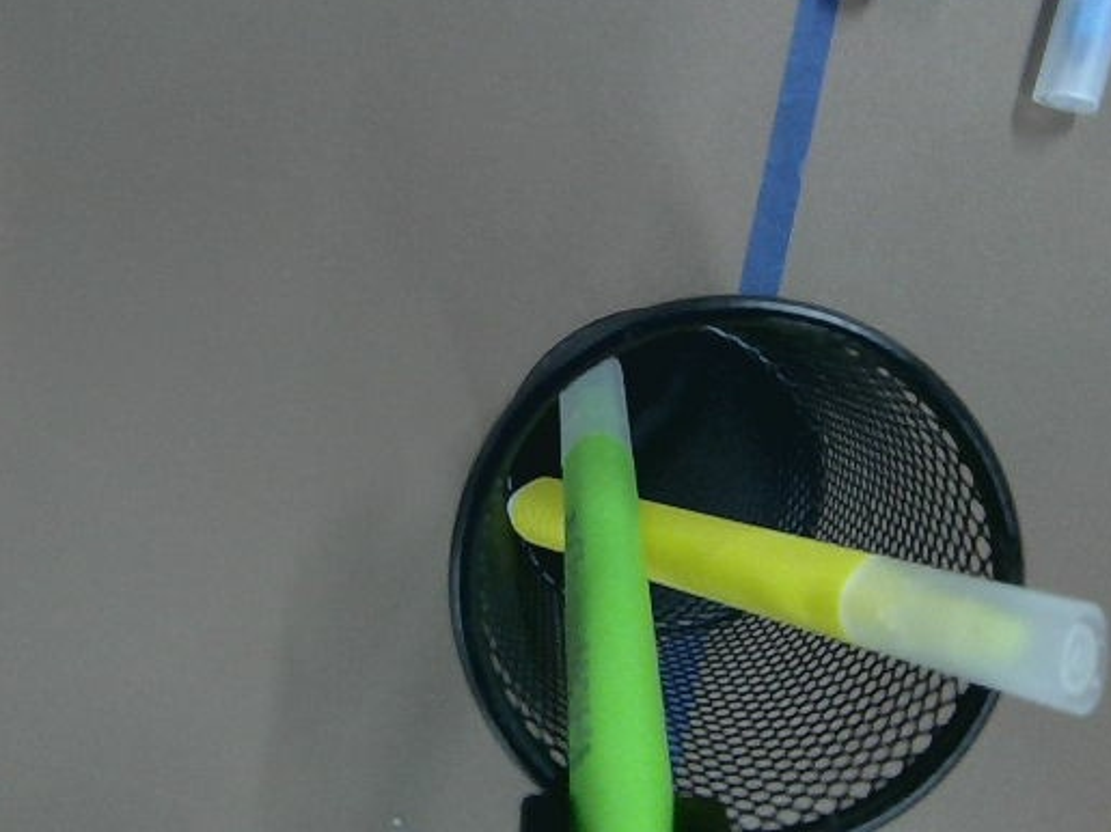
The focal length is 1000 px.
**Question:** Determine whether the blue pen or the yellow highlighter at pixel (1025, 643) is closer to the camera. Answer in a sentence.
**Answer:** Out of the blue pen and the yellow highlighter at pixel (1025, 643), closest to the camera is the yellow highlighter.

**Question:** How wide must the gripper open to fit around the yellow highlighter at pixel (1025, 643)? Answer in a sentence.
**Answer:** The physical width of the yellow highlighter at pixel (1025, 643) comes out to 0.013m.

